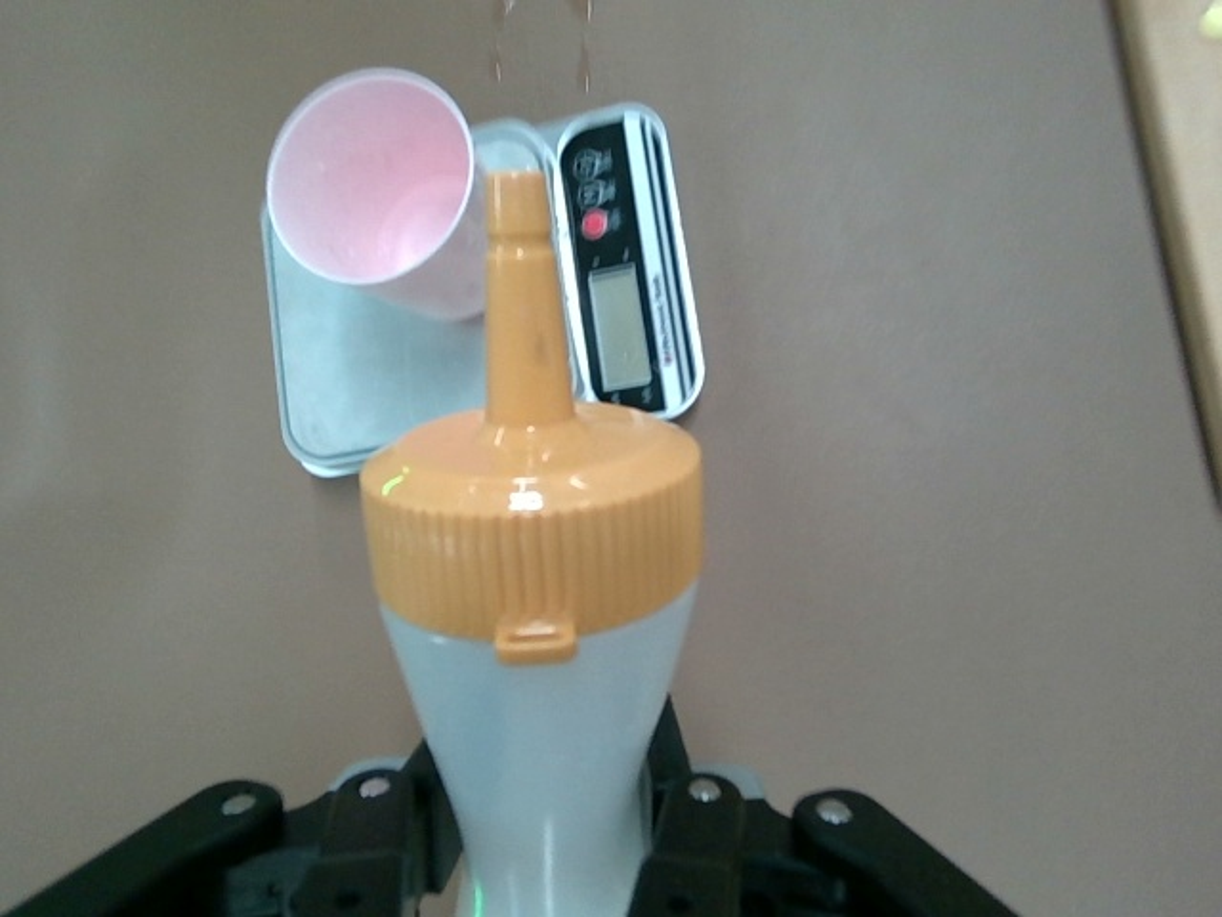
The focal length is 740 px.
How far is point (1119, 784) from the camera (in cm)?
30.5
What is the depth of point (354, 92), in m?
0.257
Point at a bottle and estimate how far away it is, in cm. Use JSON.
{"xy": [531, 520], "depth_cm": 8.9}
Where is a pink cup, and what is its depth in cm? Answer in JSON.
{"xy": [375, 195], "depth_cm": 30.1}
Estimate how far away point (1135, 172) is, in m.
0.319
